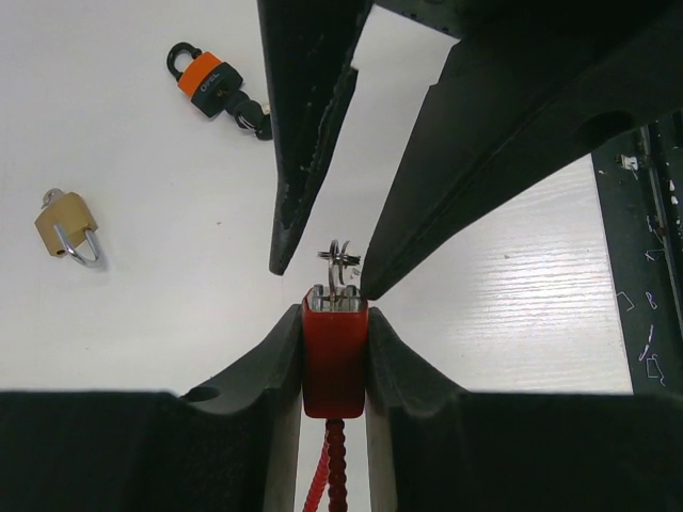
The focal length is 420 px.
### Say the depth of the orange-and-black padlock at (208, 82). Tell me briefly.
Around 348 mm.

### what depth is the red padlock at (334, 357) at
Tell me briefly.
113 mm from the camera.

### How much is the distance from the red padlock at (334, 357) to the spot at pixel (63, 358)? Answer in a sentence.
My estimate is 363 mm.

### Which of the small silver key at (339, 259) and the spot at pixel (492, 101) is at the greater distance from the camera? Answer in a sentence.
The small silver key at (339, 259) is farther.

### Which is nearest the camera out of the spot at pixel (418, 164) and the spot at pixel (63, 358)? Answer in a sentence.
It looks like the spot at pixel (418, 164) is nearer.

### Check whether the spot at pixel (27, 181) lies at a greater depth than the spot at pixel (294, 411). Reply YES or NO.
YES

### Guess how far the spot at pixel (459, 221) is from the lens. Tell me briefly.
Depth: 95 mm.

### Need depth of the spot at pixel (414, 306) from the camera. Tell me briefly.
Depth: 309 mm.

